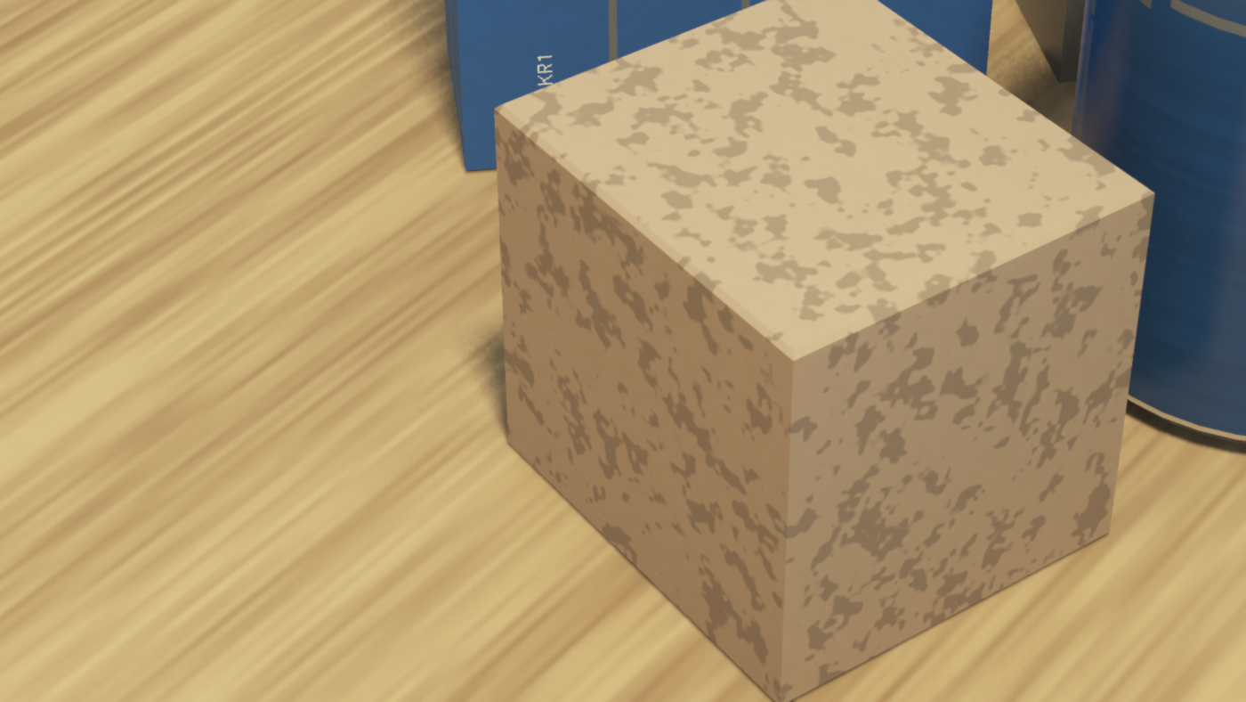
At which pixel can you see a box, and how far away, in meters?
[816, 326], 0.364 meters

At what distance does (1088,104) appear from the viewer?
429mm

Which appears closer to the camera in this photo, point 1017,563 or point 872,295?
point 872,295

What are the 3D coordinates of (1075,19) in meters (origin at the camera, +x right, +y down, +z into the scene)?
(0.079, -0.058, 0.509)

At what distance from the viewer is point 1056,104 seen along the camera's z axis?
0.512m

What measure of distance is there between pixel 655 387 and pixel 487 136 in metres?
0.111

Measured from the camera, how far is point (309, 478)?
437 mm

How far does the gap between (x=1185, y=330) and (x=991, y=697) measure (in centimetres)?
6.6

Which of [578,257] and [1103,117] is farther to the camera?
[1103,117]

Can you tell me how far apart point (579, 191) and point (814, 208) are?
32 millimetres

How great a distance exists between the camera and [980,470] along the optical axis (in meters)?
0.397

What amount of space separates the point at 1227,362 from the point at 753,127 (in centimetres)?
8.4

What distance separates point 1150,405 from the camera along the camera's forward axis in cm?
44.1

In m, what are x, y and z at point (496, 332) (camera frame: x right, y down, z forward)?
(-0.020, -0.003, 0.464)

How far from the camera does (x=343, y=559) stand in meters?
0.423

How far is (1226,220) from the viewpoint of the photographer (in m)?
0.413

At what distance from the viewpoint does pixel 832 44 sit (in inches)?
16.28

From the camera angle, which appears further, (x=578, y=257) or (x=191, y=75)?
(x=191, y=75)
